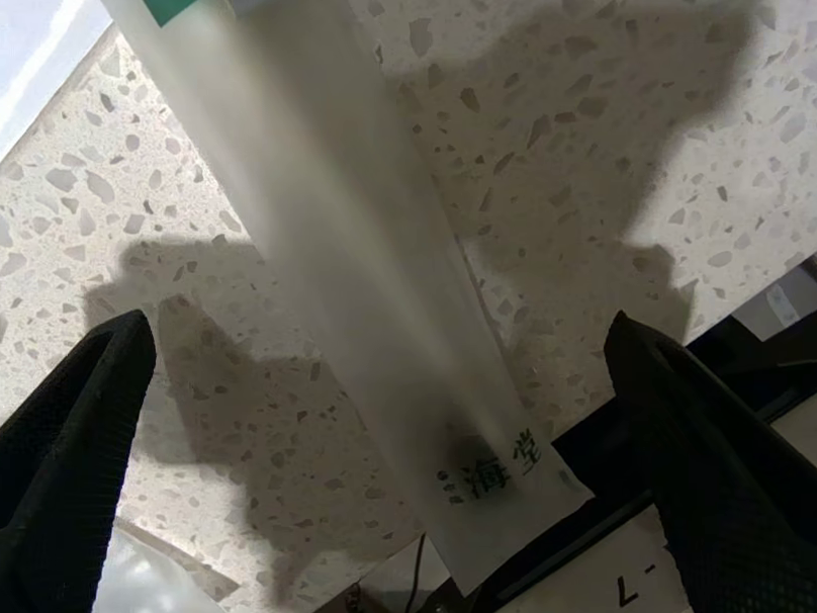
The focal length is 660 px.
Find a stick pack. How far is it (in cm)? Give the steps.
Pixel: (368, 252)
Endpoints: (291, 292), (440, 200)
Apparent size = sqrt((440 - 291)**2 + (292 - 200)**2) = 175 px
Actual size ~ 3.4 cm
Depth = focal length * actual size / apparent size = 660 * 3.4 / 175 = 12.8 cm
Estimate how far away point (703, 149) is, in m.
0.125
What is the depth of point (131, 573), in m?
0.160
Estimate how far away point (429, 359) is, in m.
0.130
